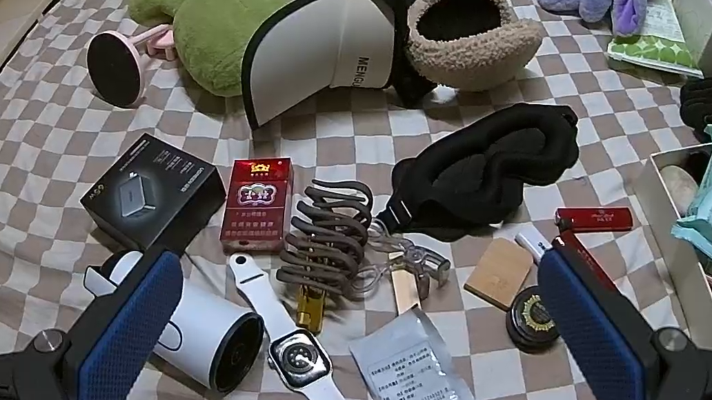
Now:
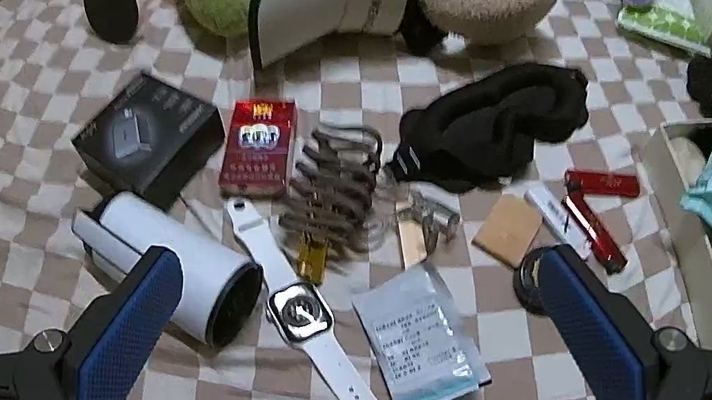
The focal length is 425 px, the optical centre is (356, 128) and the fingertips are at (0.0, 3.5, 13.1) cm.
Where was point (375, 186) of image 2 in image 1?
[368, 238]
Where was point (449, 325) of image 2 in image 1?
[441, 367]
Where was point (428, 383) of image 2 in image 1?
out of view
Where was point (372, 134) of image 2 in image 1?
[361, 190]
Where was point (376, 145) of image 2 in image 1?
[366, 199]
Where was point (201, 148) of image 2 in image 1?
[202, 207]
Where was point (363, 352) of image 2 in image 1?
[360, 394]
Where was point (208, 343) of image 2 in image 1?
[212, 388]
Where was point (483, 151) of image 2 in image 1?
[472, 199]
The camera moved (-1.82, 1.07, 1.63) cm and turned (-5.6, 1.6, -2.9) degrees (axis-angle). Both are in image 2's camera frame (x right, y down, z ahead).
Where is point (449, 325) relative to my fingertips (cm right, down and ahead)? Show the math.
Match in image 1: (441, 367)
Lens distortion: large, but it has little effect on this depth
Corrected for the turn = (441, 367) rotated by (5.6, -1.6, 2.9) degrees = (414, 317)
Shift in x = 414 − 449 = -35 px
Pixels from centre = 414 − 356 = 58 px
Depth = (focal length × move right − pixels from centre × move ahead) ÷ shift = (425 × (-1.82) − 58 × 1.63) ÷ (-35) = (-773.5 − 94.54) ÷ (-35) = -868.04 ÷ (-35) = 24.8 cm
Right of the camera ≈ 6.0 cm
Down from the camera ≈ 12.7 cm
From the fingertips = (right, down, depth) − fingertips = (6.0, 12.7, 24.8) − (0.0, 3.5, 13.1) = (6.0, 9.2, 11.7) cm
Between the fingers? no
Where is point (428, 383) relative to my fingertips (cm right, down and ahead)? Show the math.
Match in image 1: out of view, so can't triangulate
Depth ≈ 23.3 cm
Right of the camera ≈ 4.6 cm
Down from the camera ≈ 16.3 cm
From the fingertips = (right, down, depth) − fingertips = (4.6, 16.3, 23.3) − (0.0, 3.5, 13.1) = (4.6, 12.8, 10.2) cm
Between the fingers? no
